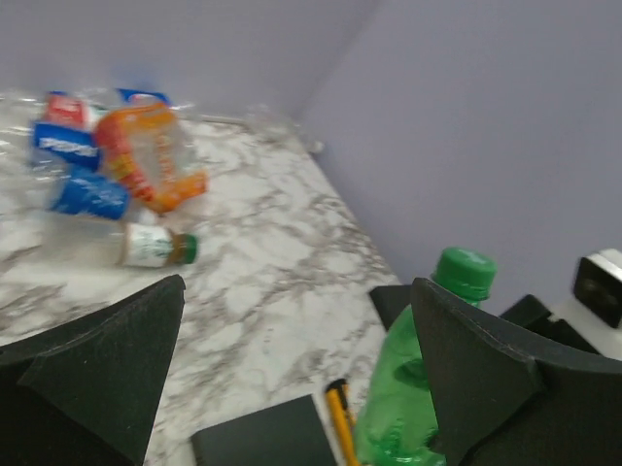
depth at point (587,177): 24.3 inches
distance from point (607,397) to point (396,16): 34.6 inches
point (92,365) distance from viewpoint: 3.4 inches
sensor-to-point (46,363) distance: 2.8 inches
range to point (396,16): 30.6 inches
distance between point (46,363) and point (523,193): 29.6 inches
nearer item, point (219,347) vs point (607,397): point (607,397)
